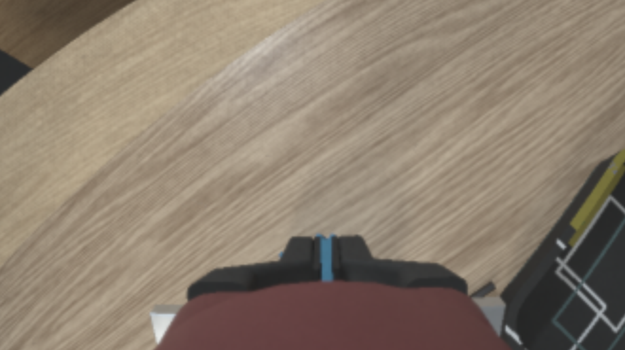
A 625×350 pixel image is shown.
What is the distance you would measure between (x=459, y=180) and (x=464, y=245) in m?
0.029

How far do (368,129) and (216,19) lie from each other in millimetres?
107

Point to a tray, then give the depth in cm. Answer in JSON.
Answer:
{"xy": [616, 313], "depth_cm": 15.8}

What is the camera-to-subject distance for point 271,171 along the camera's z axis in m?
0.202

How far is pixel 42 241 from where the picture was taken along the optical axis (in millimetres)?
217

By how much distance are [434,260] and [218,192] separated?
0.105m

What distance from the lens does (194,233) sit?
0.662ft

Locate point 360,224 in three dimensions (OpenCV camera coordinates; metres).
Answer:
(0.021, 0.022, 0.190)

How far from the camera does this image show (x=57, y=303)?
0.680 feet

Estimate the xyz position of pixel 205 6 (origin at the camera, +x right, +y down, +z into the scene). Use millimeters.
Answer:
(-61, -98, 233)

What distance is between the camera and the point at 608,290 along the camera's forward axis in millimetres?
161

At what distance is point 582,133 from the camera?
18.1cm

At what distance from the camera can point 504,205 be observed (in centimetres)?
18.1

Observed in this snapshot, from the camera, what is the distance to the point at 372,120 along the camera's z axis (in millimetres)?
199
